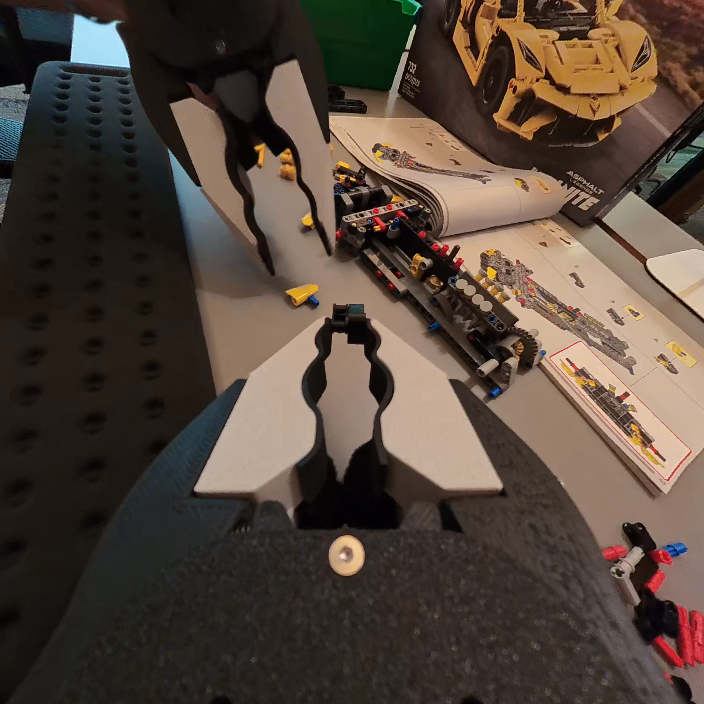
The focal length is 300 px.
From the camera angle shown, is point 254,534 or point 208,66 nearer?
point 254,534

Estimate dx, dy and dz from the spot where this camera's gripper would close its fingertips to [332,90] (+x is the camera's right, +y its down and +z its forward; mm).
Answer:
(-29, -381, 295)

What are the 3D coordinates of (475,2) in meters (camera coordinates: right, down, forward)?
(0.158, -0.445, 0.377)

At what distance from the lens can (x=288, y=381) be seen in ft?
0.307

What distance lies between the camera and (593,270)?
0.326 m

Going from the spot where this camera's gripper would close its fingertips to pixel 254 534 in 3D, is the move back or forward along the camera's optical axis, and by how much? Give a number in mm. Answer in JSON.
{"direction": "back", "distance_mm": 100}

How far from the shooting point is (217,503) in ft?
0.201

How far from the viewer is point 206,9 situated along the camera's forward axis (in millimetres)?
143

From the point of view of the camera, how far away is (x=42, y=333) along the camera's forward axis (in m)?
0.150

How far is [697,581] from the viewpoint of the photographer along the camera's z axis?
0.171m

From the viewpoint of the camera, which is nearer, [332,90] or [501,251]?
[501,251]

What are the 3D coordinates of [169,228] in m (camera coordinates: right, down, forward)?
(-0.130, -0.088, 0.211)

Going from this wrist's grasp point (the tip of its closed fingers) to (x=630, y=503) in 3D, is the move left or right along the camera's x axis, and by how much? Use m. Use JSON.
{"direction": "right", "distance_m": 0.179}

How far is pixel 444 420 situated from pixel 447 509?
24 millimetres

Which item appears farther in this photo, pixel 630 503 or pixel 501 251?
pixel 501 251

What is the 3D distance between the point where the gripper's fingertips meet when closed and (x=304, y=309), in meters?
0.077

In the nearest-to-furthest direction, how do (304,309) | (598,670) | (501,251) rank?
(598,670), (304,309), (501,251)

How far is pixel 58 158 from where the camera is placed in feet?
0.720

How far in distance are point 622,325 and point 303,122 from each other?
1.079ft

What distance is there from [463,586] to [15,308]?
0.749ft

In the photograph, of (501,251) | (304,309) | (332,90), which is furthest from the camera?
(332,90)

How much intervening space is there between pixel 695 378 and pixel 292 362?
1.201 ft

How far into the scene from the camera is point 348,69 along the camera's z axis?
462mm

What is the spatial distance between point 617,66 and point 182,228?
0.459m

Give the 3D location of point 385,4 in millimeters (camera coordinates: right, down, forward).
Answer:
(47, -478, 407)

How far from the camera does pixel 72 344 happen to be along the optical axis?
0.150m

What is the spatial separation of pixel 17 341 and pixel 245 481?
166 mm
